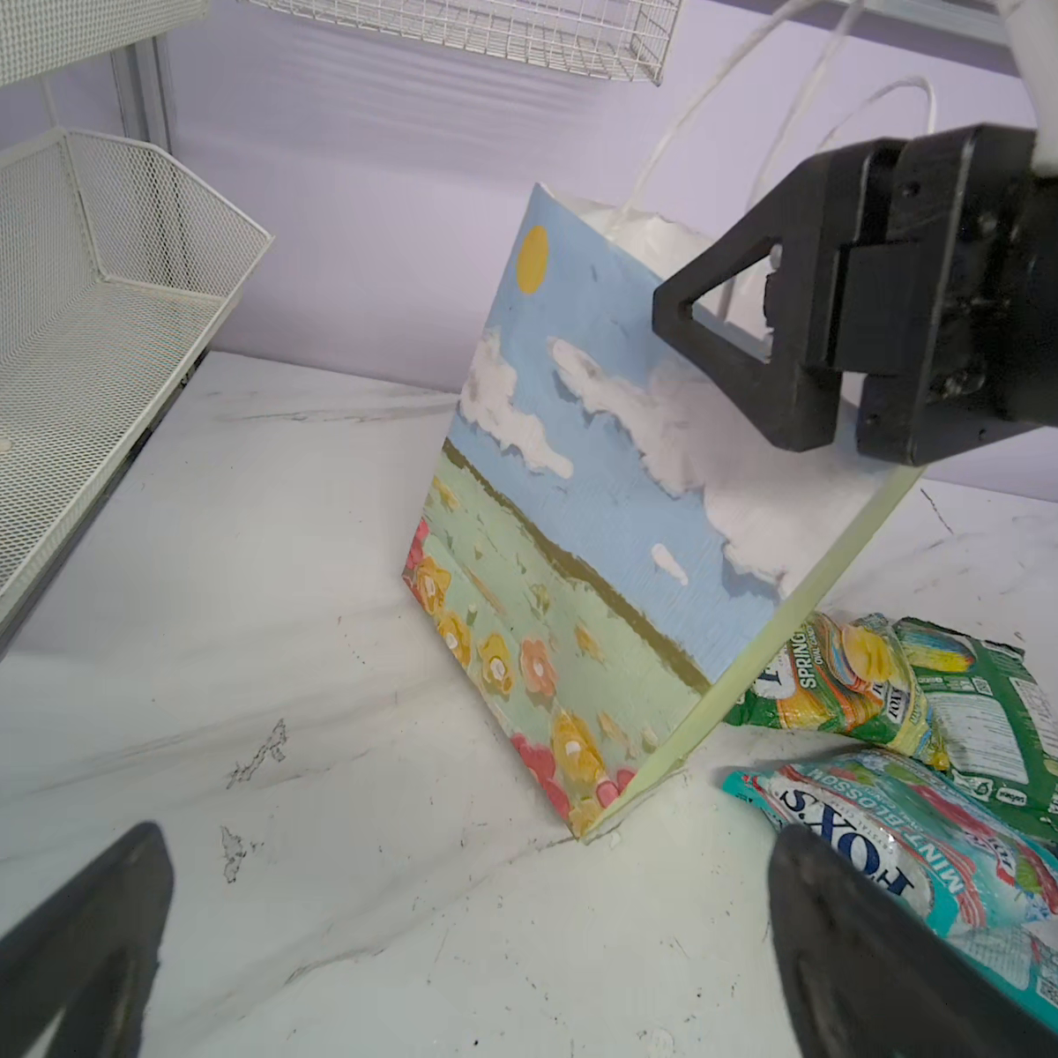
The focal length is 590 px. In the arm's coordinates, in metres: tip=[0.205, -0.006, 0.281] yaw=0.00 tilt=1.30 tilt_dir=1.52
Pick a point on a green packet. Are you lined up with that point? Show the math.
Green packet: at (835, 677)
Where the gripper would land, going straight down: below the picture
Gap right in the picture ≈ 0.312 m
Gap up in the picture ≈ 0.210 m
Picture right, in the arm's axes = (cos(yaw), sin(yaw)) = (cos(0.00), sin(0.00)) = (1.000, 0.000)
Picture up, in the arm's axes = (-sin(yaw), cos(yaw)) = (0.000, 1.000)
Move = gap right · picture right + gap up · picture up = 0.312 · (1.000, 0.000) + 0.210 · (0.000, 1.000) = (0.312, 0.210) m
New position = tip + move = (0.205, -0.006) + (0.312, 0.210) = (0.517, 0.204) m
Distance to move = √(0.312² + 0.210²) = 0.376 m
Lined up (within 0.02 m)? 0.376 ≥ 0.02, so no
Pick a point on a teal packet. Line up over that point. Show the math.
Teal packet: at (927, 843)
Where the gripper would land, going straight down: below the picture
Gap right in the picture ≈ 0.293 m
Gap up in the picture ≈ 0.092 m
Picture right, in the arm's axes = (cos(yaw), sin(yaw)) = (cos(0.00), sin(0.00)) = (1.000, 0.000)
Picture up, in the arm's axes = (-sin(yaw), cos(yaw)) = (0.000, 1.000)
Move = gap right · picture right + gap up · picture up = 0.293 · (1.000, 0.000) + 0.092 · (0.000, 1.000) = (0.293, 0.092) m
New position = tip + move = (0.205, -0.006) + (0.293, 0.092) = (0.498, 0.086) m
Distance to move = √(0.293² + 0.092²) = 0.307 m
Already lined up (within 0.02 m)? 0.307 ≥ 0.02, so no
